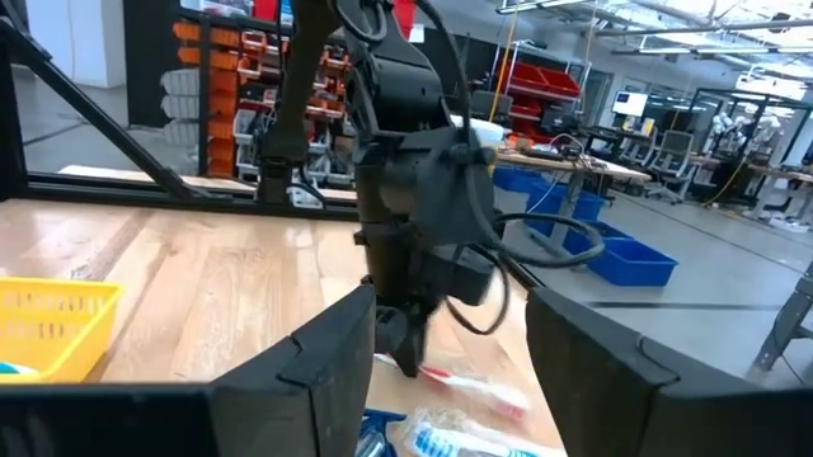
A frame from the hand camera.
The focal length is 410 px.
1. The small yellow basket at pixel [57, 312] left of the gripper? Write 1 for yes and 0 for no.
1
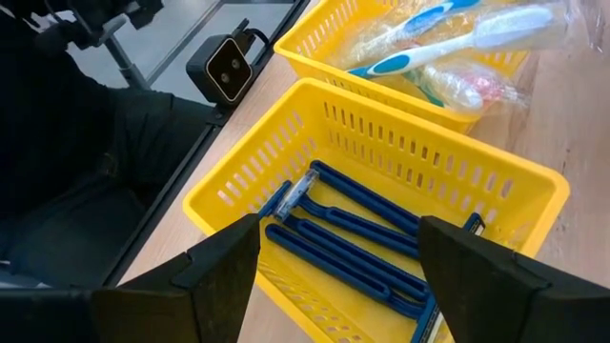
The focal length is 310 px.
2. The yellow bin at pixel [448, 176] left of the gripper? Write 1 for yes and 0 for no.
0
